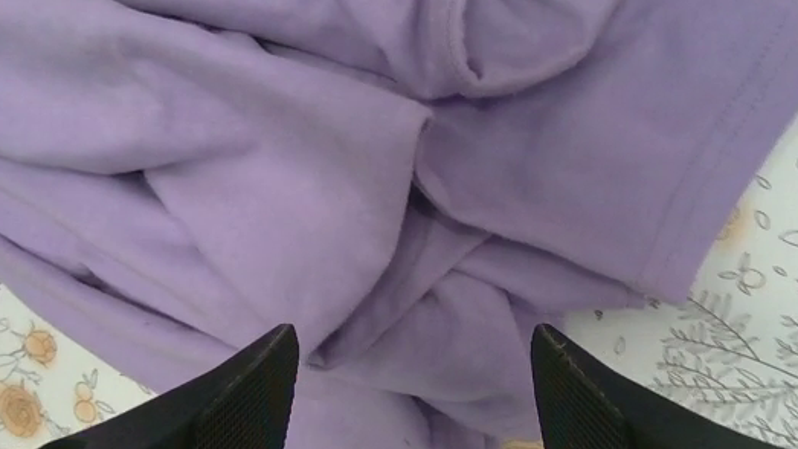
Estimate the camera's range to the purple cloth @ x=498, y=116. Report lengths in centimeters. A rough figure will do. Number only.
20
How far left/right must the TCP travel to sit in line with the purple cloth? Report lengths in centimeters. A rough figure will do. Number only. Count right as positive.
3
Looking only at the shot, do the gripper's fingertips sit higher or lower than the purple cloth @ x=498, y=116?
lower
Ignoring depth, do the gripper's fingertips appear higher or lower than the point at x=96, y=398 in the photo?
higher
